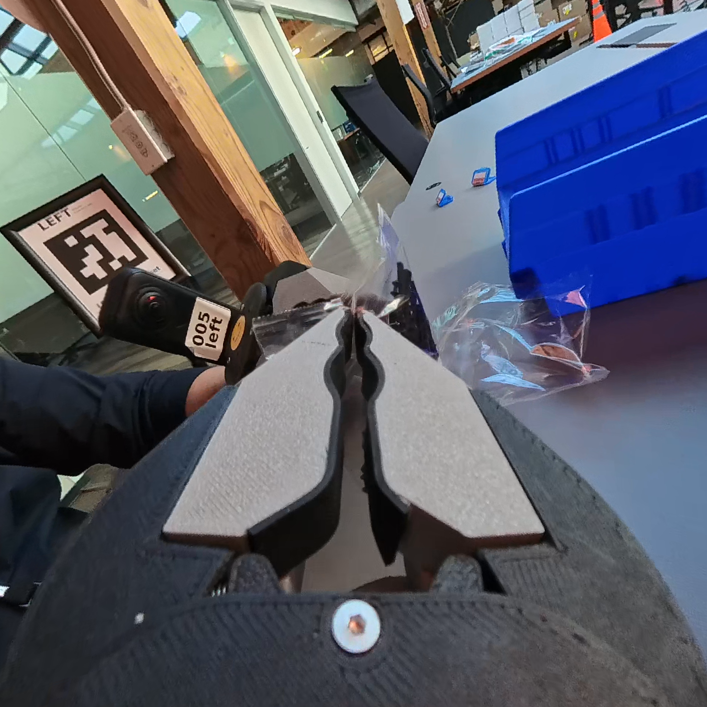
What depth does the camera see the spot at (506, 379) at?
Around 0.9 feet.
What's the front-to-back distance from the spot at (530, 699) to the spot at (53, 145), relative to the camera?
Around 6.6 feet, I think.
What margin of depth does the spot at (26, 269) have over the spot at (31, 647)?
It's 5.8 feet deeper.
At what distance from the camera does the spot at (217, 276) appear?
The camera is 15.5 feet from the spot at (217, 276).
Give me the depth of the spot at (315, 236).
The depth is 15.4 feet.
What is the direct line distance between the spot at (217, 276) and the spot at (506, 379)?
Around 15.9 feet.
